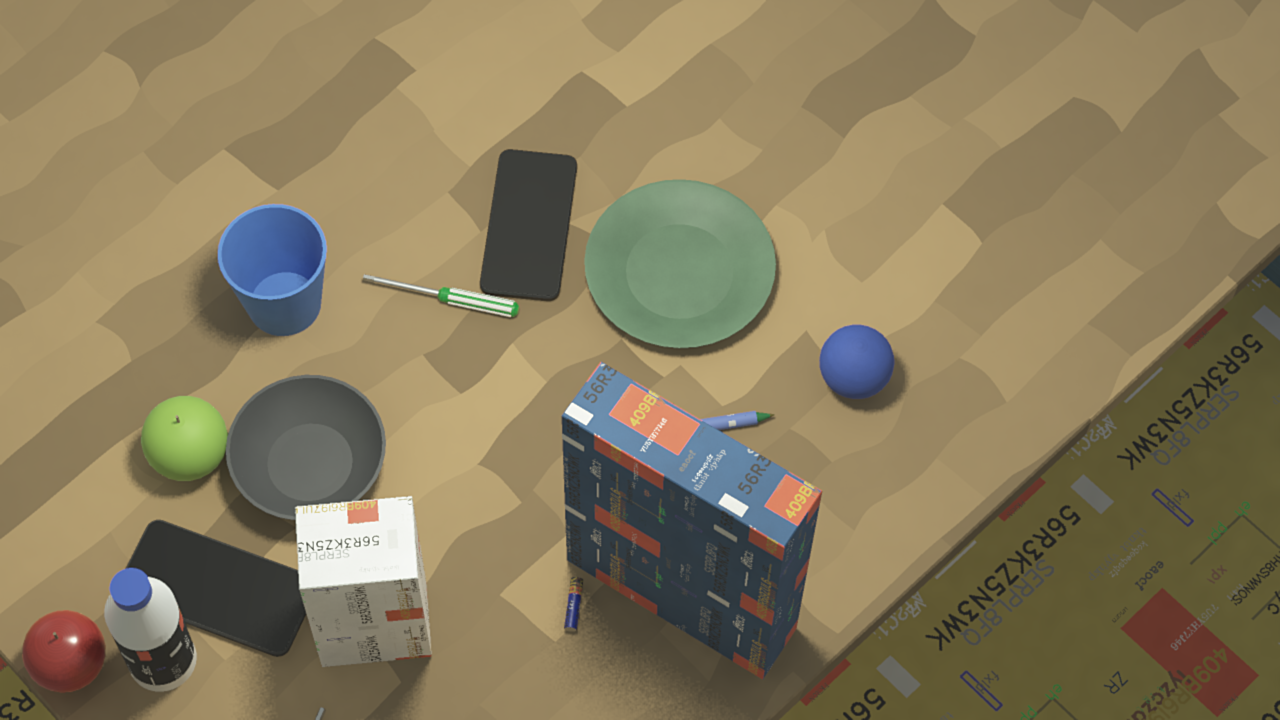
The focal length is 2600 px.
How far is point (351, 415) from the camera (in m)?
2.175
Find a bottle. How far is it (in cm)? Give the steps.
Position in the image: (149, 631)
Edges: (116, 643), (181, 615)
Size in pixels = sqrt((181 - 116)^2 + (643 - 615)^2) = 71 px
True size: about 5.3 cm
Distance = focal length * true size / size in pixels = 2600 * 5.3 / 71 = 194.1 cm
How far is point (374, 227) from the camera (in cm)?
227.3
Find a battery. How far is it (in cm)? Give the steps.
Position in the image: (573, 604)
Edges: (570, 630), (577, 577)
Size in pixels = sqrt((577 - 570)^2 + (630 - 577)^2) = 53 px
True size: about 4.4 cm
Distance = focal length * true size / size in pixels = 2600 * 4.4 / 53 = 215.8 cm
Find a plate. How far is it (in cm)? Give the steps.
Position in the image: (680, 263)
Edges: (585, 270), (774, 256)
Size in pixels = sqrt((774 - 585)^2 + (270 - 256)^2) = 190 px
True size: about 16.4 cm
Distance = focal length * true size / size in pixels = 2600 * 16.4 / 190 = 224.4 cm
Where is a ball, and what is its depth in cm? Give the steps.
Position in the image: (856, 361)
Edges: (819, 362), (893, 362)
Size in pixels = 893 - 819 = 74 px
True size: about 6.1 cm
Distance = focal length * true size / size in pixels = 2600 * 6.1 / 74 = 214.3 cm
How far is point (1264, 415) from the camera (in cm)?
306.3
